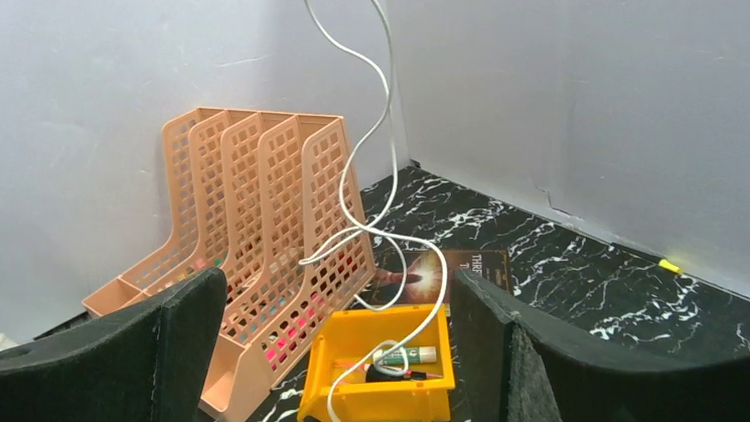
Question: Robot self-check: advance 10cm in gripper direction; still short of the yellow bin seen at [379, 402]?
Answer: no

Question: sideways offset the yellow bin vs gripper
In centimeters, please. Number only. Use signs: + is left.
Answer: -3.2

